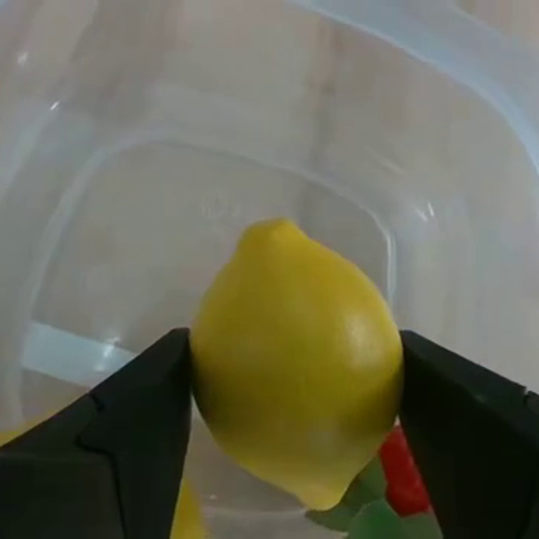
[request] More than 4 inches wide: is that true of the yellow lemon? Reply YES or NO.
[reply] NO
[request] What's the camera's distance to the red-and-green berry? [inches] Just the number.
[reply] 4.6
[request] Estimate how far from the lens the yellow lemon is. [inches] Just the number.
[reply] 3.5
[request] how far between the yellow lemon seen at x=297, y=381 and the red-and-green berry seen at x=396, y=479
[inches] Just the number.
[reply] 1.9
